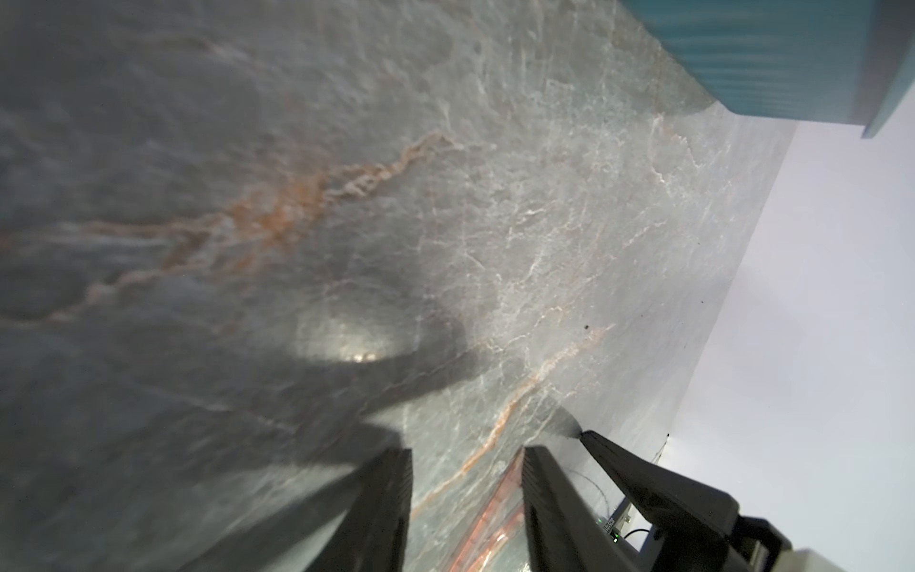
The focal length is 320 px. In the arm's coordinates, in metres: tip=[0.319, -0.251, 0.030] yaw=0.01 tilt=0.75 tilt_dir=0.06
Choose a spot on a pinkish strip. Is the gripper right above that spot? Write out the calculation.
Pinkish strip: pixel (495, 516)
Spot straight below the gripper: (431, 433)
Gap right in the image ~ 0.035 m
Gap up in the image ~ -0.080 m
Image right, in the arm's axes = (cos(yaw), sin(yaw)) = (cos(0.01), sin(0.01)) = (1.000, 0.010)
Image up, in the arm's axes = (-sin(yaw), cos(yaw)) = (-0.010, 1.000)
Move = gap right * image right + gap up * image up = 0.035 * (1.000, 0.010) + (-0.080) * (-0.010, 1.000) = (0.036, -0.080) m
New position = tip + move = (0.319, -0.251) + (0.036, -0.080) = (0.355, -0.331) m
Length of the move = sqrt(0.036**2 + (-0.080)**2) = 0.088 m
Lined up (within 0.02 m)? 0.088 >= 0.02, so no
